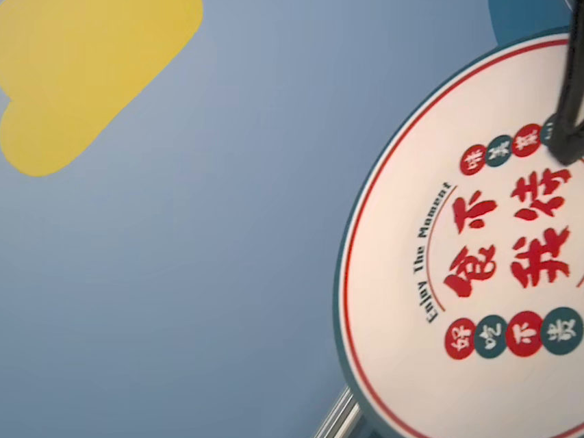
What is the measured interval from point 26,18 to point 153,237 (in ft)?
0.746

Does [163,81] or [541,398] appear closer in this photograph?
[541,398]

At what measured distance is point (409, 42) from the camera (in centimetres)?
62.5

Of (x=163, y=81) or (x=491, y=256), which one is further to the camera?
(x=163, y=81)

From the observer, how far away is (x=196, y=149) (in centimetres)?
56.2

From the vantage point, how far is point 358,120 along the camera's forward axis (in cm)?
61.3

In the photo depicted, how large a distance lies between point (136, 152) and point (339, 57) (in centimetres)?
26.1

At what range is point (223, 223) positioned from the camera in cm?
57.7

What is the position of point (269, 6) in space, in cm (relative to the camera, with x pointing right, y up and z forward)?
(-2.1, 23.6, 57.0)

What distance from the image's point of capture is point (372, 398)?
210mm

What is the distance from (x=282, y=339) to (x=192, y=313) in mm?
112

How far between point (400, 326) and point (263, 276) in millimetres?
380

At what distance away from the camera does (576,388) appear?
0.472 feet

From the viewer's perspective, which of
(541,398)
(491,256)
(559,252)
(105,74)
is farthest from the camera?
(105,74)

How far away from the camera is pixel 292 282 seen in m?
0.606

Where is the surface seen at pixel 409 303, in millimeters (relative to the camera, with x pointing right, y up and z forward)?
(62, -41, 230)

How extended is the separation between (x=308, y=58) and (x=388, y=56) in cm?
11.6

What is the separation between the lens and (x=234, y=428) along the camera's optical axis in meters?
0.600

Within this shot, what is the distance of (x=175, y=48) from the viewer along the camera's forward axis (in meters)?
0.547

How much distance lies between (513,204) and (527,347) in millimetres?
64

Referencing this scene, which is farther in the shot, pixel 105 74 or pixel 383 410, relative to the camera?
pixel 105 74

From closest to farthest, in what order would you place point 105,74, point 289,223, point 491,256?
1. point 491,256
2. point 105,74
3. point 289,223

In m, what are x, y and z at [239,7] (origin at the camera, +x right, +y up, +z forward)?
(-0.054, 0.228, 0.561)
